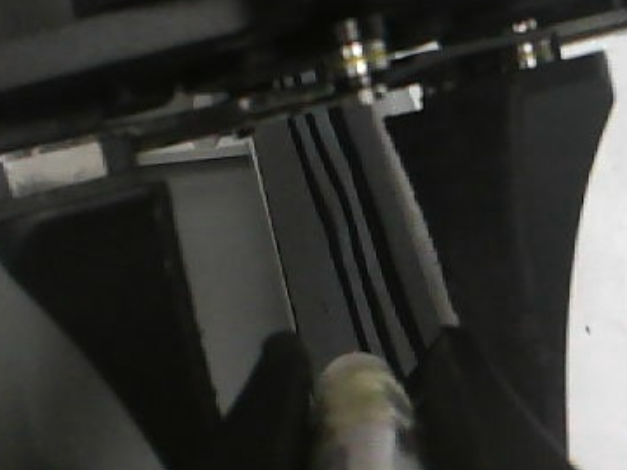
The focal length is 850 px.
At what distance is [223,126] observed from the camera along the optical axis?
128 mm

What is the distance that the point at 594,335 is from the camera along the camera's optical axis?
290mm

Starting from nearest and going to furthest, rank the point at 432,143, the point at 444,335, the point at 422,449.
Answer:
the point at 422,449 < the point at 444,335 < the point at 432,143

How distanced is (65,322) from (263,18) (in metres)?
0.052

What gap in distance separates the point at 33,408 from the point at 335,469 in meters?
1.251

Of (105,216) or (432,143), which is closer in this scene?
(105,216)

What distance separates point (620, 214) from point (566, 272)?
15.7cm

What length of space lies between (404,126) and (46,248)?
7.2cm

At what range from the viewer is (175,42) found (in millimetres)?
105

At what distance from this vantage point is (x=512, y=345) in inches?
5.75

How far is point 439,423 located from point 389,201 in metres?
0.309

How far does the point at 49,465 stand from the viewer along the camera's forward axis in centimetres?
122.3

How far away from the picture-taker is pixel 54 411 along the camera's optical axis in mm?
1255

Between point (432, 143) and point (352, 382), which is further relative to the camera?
point (432, 143)

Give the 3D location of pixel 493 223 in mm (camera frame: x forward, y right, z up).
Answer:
(152, 33, 2)

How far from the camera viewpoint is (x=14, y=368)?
50.23 inches

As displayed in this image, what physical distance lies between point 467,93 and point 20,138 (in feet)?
0.263

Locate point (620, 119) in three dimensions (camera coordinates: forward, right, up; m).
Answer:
(0.306, 0.113, 0.042)

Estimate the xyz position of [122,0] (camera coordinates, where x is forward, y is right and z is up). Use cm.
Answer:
(10.3, -2.3, 2.8)

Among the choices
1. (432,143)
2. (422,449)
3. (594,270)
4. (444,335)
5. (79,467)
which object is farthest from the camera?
(79,467)

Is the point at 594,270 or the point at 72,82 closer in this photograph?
the point at 72,82

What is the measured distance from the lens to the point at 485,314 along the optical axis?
15.1cm

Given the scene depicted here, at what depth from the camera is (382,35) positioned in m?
0.120
